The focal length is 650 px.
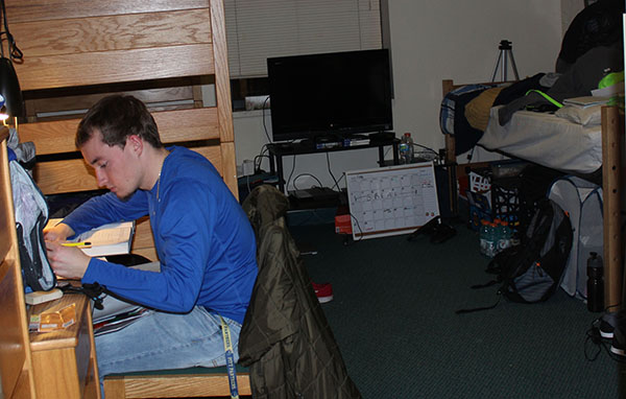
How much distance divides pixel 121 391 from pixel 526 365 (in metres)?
1.57

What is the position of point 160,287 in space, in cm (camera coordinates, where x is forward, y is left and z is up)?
(154, 36, -21)

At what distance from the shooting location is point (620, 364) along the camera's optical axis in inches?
97.9

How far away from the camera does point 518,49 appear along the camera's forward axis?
5.34m

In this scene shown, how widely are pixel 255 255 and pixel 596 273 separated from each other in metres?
1.77

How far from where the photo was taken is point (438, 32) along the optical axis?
524 centimetres

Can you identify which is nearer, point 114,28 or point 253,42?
point 114,28

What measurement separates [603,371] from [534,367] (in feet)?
0.80

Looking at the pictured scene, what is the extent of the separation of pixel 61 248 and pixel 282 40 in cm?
383

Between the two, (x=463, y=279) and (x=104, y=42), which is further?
(x=463, y=279)

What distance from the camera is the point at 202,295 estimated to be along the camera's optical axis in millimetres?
1773

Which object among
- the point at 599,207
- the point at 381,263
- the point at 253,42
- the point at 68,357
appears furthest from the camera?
the point at 253,42

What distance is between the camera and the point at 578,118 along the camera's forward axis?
316 cm

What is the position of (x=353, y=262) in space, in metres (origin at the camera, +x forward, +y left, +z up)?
(4.00, -0.25, -0.39)

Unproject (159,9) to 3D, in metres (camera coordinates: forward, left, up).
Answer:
(2.44, 0.57, 0.71)

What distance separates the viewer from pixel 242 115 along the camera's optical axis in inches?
200

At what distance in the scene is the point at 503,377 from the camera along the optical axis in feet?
8.04

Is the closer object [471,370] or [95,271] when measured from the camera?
[95,271]

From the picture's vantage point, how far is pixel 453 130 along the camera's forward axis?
4.88 metres

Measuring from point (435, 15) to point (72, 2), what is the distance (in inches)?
136

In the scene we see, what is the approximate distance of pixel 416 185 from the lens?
179 inches

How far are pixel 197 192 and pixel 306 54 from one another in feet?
11.6

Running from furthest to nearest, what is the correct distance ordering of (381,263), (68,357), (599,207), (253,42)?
(253,42), (381,263), (599,207), (68,357)
